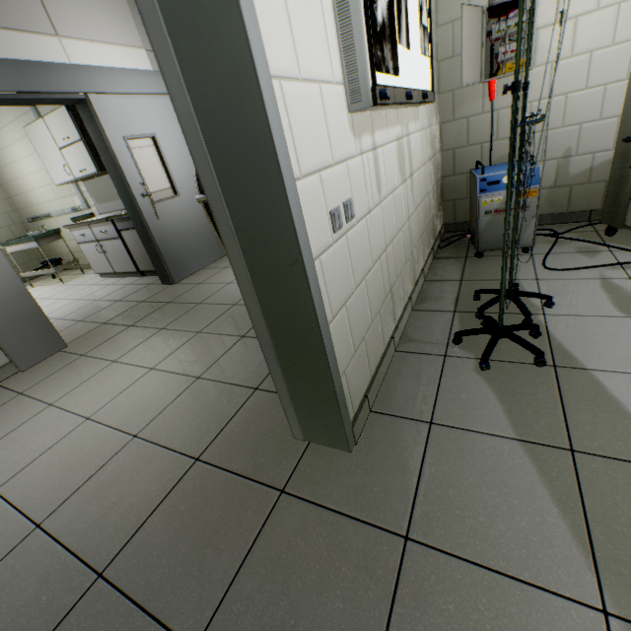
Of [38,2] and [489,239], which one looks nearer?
[489,239]

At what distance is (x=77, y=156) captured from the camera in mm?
4320

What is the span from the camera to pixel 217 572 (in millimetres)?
1081

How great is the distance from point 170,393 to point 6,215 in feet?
24.3

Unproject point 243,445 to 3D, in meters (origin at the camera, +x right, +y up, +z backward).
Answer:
(-0.35, -0.63, -1.54)

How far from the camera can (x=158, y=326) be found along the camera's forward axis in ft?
10.0

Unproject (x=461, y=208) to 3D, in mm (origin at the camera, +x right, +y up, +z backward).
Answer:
(1593, 1164, -3434)

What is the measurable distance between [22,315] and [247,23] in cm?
329

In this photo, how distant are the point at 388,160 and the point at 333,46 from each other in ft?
2.33

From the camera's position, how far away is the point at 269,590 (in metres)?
1.00

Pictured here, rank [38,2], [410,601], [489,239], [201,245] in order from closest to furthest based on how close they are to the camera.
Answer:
1. [410,601]
2. [489,239]
3. [38,2]
4. [201,245]

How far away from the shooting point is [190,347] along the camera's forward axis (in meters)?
2.54

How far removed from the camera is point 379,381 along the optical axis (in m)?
1.66

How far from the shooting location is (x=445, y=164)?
3289 millimetres

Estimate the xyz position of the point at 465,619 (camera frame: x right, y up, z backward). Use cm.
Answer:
(40, -82, -85)

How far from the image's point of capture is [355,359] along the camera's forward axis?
4.61 ft

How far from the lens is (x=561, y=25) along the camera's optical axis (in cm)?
129

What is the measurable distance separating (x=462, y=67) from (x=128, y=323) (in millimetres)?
3824

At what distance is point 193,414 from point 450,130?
3411mm

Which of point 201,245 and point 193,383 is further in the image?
point 201,245

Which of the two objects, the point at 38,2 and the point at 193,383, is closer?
the point at 193,383

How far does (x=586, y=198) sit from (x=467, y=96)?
4.79 ft

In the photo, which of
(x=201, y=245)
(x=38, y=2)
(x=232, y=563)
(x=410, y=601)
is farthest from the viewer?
(x=201, y=245)
